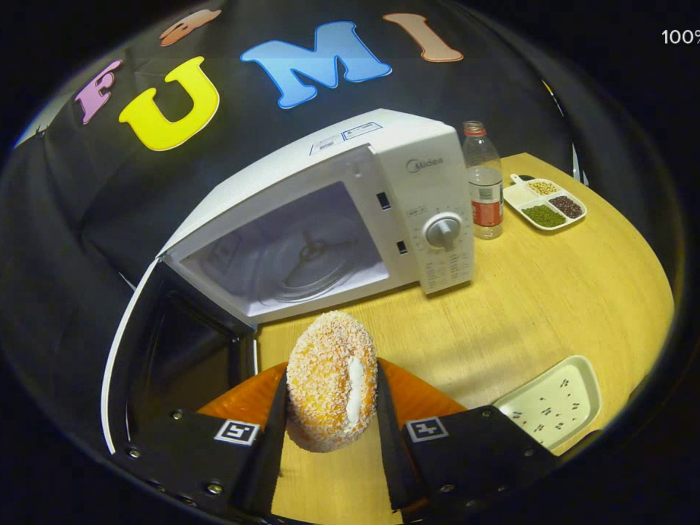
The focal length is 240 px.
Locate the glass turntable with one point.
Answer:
[300, 266]

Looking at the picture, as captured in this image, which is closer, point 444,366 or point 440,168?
point 440,168

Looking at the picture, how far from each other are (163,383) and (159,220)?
0.628 metres

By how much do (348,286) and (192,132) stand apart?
58.3cm

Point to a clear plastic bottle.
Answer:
(483, 182)

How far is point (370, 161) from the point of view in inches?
8.16

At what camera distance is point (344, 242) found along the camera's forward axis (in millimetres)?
438

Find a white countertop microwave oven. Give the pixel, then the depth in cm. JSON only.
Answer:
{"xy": [372, 197], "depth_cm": 24.1}

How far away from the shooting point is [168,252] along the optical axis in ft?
0.864

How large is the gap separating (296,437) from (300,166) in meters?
0.259

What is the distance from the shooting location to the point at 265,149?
1.657 ft

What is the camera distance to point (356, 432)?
0.292 ft

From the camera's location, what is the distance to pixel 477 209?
12.89 inches

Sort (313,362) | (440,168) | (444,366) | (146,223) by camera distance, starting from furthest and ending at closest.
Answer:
1. (146,223)
2. (444,366)
3. (440,168)
4. (313,362)

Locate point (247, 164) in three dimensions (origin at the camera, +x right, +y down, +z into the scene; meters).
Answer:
(-0.265, -0.299, 0.524)

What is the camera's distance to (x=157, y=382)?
153mm

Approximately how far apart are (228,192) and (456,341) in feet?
1.301

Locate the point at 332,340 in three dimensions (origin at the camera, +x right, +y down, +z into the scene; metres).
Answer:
(-0.009, 0.048, 0.119)

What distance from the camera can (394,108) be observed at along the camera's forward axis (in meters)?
0.481

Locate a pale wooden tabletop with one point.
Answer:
(555, 292)
